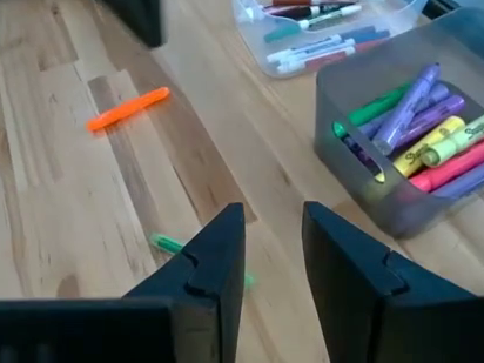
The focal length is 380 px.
Question: On the screen, which way vertically is the green marker near x=167, y=244 from the orange marker near x=138, y=103? Up or down?
Answer: down

Question: Looking through the camera, how would the red marker near x=434, y=179 have to move, left/right, up/down and forward/back, to end up at the green marker near x=167, y=244?
Answer: left 8 in / down 2 in / back 1 in

Question: Horizontally, does moving the gripper right lead toward the orange marker near x=138, y=103? True or false?
Answer: false

